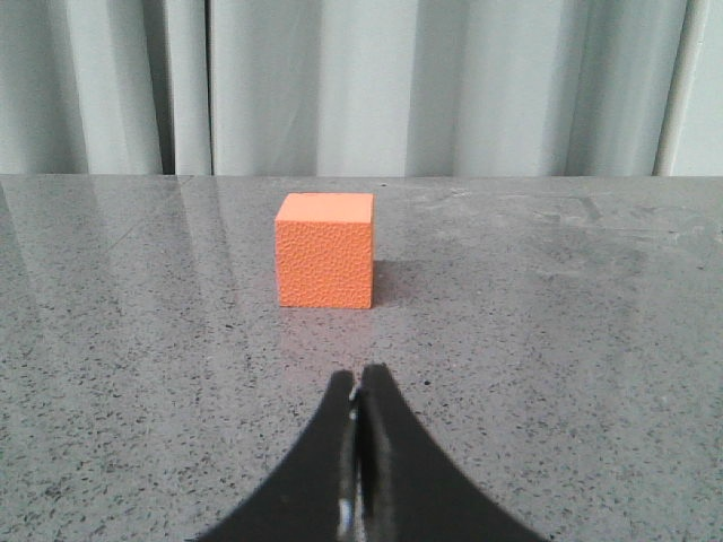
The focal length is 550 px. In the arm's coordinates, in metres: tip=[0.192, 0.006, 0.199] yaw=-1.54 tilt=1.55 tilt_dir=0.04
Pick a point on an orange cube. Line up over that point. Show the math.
Orange cube: at (324, 230)
Going straight down, the gripper lands: below the image
Gap right in the image ≈ -0.027 m
Gap up in the image ≈ 0.221 m
Image right, in the arm's axes = (cos(yaw), sin(yaw)) = (cos(-1.54), sin(-1.54)) = (0.031, -1.000)
Image up, in the arm's axes = (-sin(yaw), cos(yaw)) = (1.000, 0.031)
Move = gap right × image right + gap up × image up = -0.027 × (0.031, -1.000) + 0.221 × (1.000, 0.031) = (0.220, 0.034) m
Goal = tip + move = (0.192, 0.006) + (0.220, 0.034) = (0.412, 0.040) m
Distance to move = √(0.220² + 0.034²) = 0.223 m
Lined up already (within 0.02 m)? 0.223 ≥ 0.02, so no
